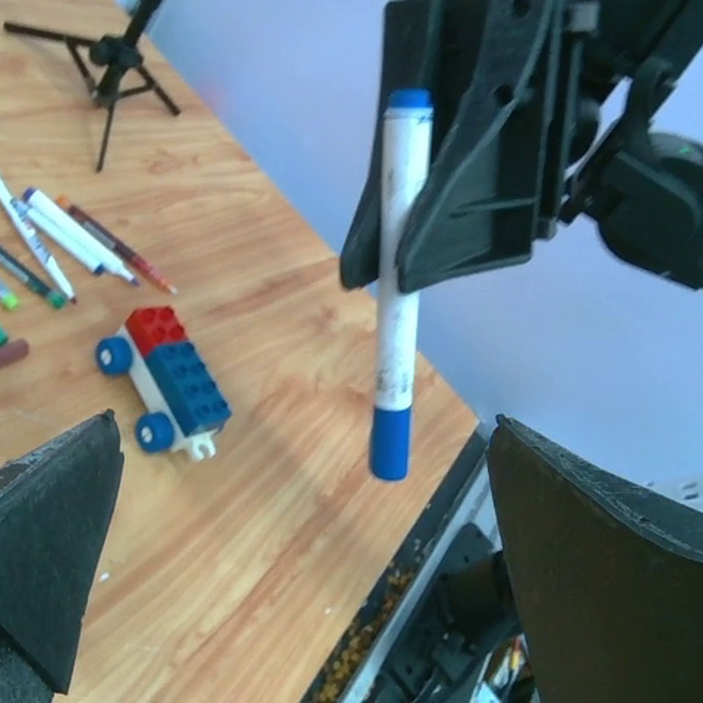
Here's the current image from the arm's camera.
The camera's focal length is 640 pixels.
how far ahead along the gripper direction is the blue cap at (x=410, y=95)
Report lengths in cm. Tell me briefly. Estimated 12.3 centimeters.
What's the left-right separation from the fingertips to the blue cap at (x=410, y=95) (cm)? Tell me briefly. Just about 3.4 centimeters to the right.
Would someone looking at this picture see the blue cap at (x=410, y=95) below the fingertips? No.
